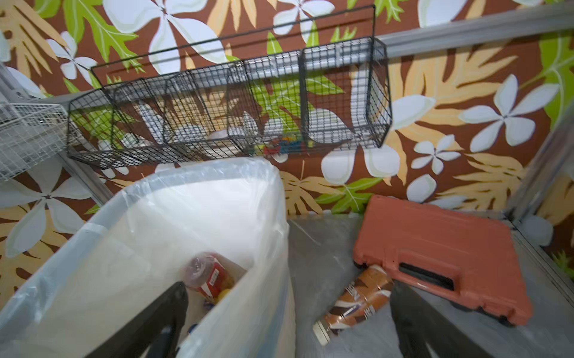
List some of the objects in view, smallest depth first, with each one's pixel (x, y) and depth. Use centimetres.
bin with white liner: [139, 244]; 29.9 cm
brown plastic bottle: [371, 290]; 35.6 cm
clear jar with red label: [204, 274]; 36.4 cm
orange plastic tool case: [471, 262]; 36.5 cm
black wire basket: [325, 98]; 41.8 cm

